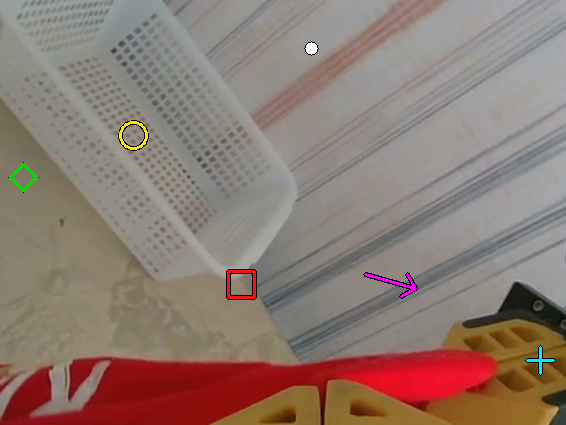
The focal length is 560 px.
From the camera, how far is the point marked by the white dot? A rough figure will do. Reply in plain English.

From where the picture was taken, the point marked by the white dot is about 73cm away.

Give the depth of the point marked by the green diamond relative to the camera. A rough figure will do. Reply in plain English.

The camera depth at the point marked by the green diamond is 56cm.

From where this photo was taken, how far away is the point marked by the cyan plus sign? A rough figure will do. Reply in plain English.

The distance from the camera to the point marked by the cyan plus sign is 20cm.

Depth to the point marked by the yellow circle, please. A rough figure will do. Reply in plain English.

Looking through the camera, the point marked by the yellow circle is about 72cm away.

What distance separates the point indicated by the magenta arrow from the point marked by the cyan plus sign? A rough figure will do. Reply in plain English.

The distance of the point indicated by the magenta arrow from the point marked by the cyan plus sign is about 55cm.

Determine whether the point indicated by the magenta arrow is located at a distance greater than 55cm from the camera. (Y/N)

Y.

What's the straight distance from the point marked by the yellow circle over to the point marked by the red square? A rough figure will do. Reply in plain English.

Straight-line distance, the point marked by the yellow circle to the point marked by the red square: 23cm.

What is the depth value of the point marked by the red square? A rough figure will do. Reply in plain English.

The point marked by the red square sits 74cm from the camera.

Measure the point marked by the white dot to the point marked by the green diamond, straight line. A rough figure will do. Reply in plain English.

The distance of the point marked by the white dot from the point marked by the green diamond is about 38cm.

